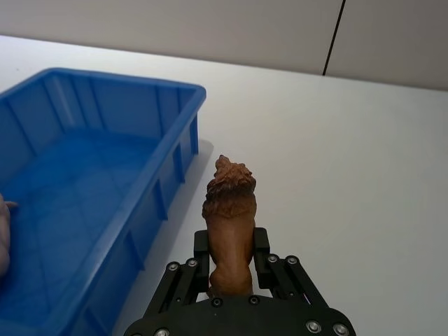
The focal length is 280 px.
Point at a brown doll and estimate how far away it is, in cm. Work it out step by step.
Position in the image: (230, 203)
Opposite edges: (207, 224), (254, 227)
Size in pixels = √((254 - 207)² + (227 - 224)²) = 47 px
True size ≈ 2.9 cm
Depth = focal length · true size / size in pixels = 280 · 2.9 / 47 = 17.3 cm
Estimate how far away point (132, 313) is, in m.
0.181
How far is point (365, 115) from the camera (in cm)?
37.0
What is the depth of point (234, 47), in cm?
48.8
